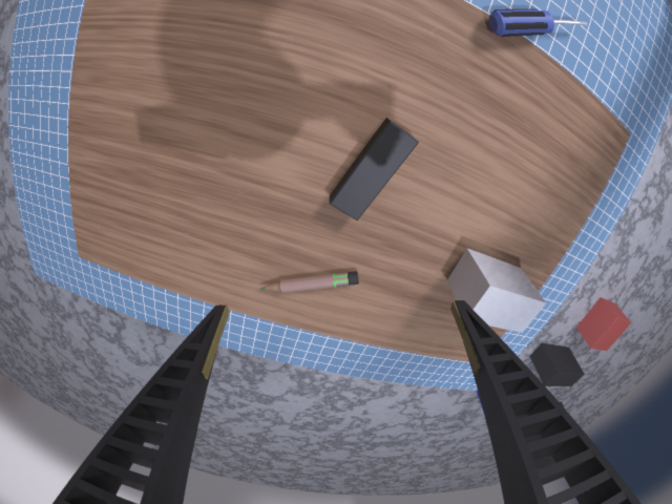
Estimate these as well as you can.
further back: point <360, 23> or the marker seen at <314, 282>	the marker seen at <314, 282>
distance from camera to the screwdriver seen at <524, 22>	14.3 centimeters
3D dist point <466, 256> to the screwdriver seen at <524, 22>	20.3 centimeters
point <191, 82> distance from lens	18.8 centimeters
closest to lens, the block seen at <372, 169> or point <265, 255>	the block seen at <372, 169>
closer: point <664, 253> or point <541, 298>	point <541, 298>
